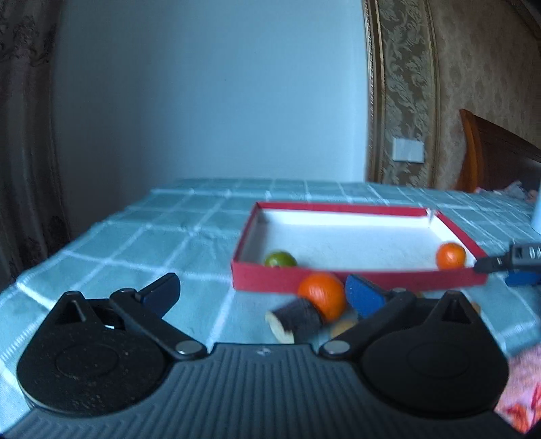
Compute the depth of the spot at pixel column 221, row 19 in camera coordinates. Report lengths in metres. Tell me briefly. 0.711 m, roughly.
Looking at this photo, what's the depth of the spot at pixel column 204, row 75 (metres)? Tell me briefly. 0.776 m from the camera.
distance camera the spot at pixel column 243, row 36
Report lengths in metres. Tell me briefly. 0.745 m, roughly.
